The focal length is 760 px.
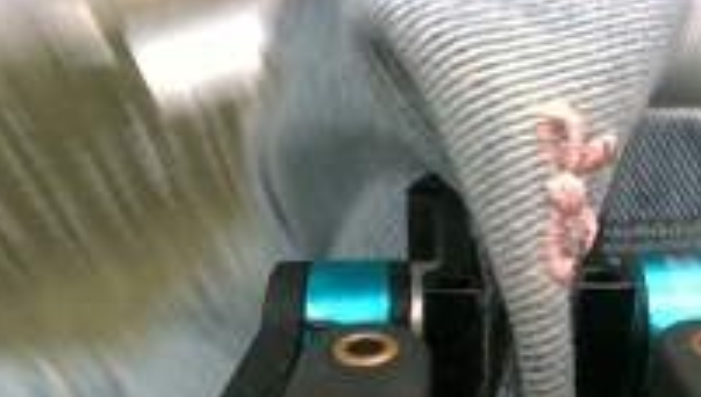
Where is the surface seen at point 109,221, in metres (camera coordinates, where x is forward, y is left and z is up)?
(0.373, 0.112, -0.012)

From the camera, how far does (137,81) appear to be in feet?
1.136

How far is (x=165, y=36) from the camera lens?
341 millimetres

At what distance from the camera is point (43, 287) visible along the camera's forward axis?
0.375m

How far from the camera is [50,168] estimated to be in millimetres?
358

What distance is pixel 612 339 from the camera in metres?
0.086

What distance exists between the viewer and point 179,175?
1.215ft

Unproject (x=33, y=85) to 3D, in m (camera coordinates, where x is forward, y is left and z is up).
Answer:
(0.339, 0.131, 0.046)

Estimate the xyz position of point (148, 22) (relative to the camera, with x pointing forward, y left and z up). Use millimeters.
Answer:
(338, 83, 73)

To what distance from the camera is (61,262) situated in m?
0.376

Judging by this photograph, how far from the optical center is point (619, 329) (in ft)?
0.282

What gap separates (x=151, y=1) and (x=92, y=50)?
3.2 centimetres

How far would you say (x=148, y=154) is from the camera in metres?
0.362
